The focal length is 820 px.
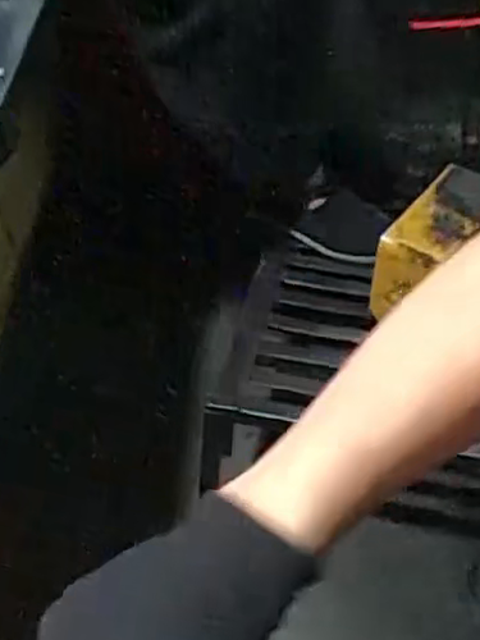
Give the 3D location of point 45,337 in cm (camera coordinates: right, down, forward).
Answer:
(-27.6, 2.5, 114.4)

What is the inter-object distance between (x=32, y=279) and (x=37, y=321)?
2.79 inches

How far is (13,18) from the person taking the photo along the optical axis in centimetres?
92.5

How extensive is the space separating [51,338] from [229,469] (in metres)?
0.330

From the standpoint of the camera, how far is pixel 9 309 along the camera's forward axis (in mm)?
1164

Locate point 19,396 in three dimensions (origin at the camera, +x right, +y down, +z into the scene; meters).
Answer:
(-0.325, 0.113, 1.179)

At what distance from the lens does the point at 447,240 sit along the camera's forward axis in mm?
1154

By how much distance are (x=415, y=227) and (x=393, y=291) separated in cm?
9.0

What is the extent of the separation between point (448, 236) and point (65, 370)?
1.856 ft

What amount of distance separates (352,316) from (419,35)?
64.9 centimetres

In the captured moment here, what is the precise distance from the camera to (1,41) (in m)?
0.948

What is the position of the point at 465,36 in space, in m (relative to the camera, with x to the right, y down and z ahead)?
(0.397, -0.498, 1.558)

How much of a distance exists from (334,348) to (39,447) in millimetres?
462

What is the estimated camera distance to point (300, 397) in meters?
1.131

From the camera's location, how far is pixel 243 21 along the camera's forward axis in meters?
1.456

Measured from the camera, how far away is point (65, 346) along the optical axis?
3.767ft

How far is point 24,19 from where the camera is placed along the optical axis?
0.930 metres

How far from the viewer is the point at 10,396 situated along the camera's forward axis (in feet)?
3.851
